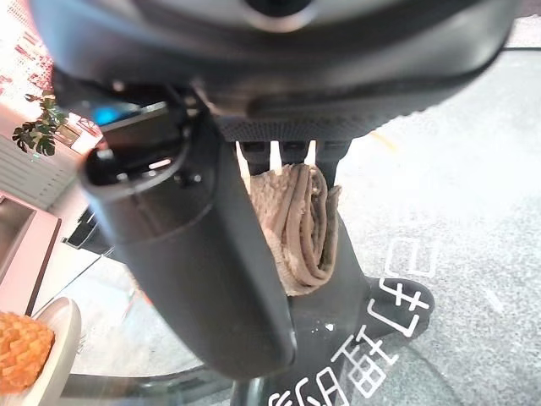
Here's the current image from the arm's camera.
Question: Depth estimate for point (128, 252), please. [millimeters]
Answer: 59 millimeters

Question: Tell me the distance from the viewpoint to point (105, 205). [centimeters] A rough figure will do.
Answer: 5 centimeters

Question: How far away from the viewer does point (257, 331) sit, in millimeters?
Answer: 82 millimeters

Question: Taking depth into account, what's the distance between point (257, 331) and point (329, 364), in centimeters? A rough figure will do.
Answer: 17 centimeters

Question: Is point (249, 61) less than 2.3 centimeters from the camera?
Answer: no

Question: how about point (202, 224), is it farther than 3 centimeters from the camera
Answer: yes

